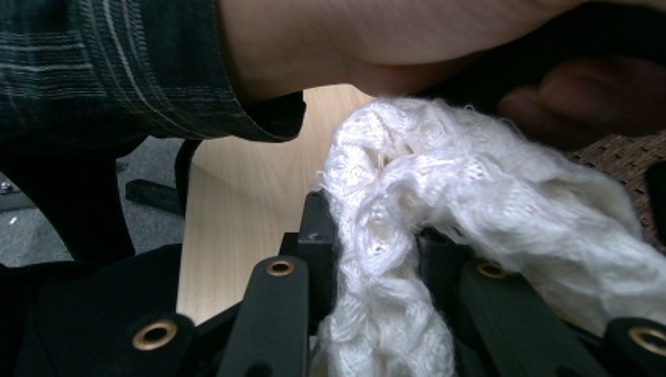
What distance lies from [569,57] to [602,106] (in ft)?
0.05

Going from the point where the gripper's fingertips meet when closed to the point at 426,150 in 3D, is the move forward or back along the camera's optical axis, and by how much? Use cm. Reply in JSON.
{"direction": "back", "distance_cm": 3.2}

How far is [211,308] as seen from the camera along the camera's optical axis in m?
0.18

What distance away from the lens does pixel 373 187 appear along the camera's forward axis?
0.08 m

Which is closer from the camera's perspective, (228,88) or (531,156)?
(531,156)

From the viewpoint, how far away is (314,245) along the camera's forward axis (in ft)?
0.24

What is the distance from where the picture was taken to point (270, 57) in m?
0.11

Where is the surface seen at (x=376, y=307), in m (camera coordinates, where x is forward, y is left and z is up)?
(0.074, -0.009, -0.026)

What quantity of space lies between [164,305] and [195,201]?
8.2 centimetres

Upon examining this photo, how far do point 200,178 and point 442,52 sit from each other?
8.04 inches

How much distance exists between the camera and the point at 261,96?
0.13 meters

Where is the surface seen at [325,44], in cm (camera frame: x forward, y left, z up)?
(10.2, 0.2, 4.3)

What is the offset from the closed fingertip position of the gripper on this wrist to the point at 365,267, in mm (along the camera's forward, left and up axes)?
(-39, 2, -11)

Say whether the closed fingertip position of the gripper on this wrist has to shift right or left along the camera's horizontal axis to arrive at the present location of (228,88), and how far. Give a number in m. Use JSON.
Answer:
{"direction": "left", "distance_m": 0.042}

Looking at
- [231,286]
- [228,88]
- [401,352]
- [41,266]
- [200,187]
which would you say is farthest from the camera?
[41,266]

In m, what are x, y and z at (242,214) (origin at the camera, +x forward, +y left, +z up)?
(0.227, 0.060, -0.017)

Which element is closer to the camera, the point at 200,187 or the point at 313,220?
the point at 313,220

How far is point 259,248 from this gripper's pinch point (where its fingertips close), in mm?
116

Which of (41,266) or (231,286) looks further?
(41,266)

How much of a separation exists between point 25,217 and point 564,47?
1269mm

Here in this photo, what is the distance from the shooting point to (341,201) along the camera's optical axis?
3.31 inches

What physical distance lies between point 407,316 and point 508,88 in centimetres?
6.8

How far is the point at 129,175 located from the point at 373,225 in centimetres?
117.4

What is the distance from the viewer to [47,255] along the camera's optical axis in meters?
0.88

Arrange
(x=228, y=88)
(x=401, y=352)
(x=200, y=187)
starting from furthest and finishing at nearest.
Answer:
1. (x=200, y=187)
2. (x=228, y=88)
3. (x=401, y=352)

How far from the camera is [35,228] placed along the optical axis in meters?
0.93

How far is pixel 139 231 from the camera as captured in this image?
935 mm
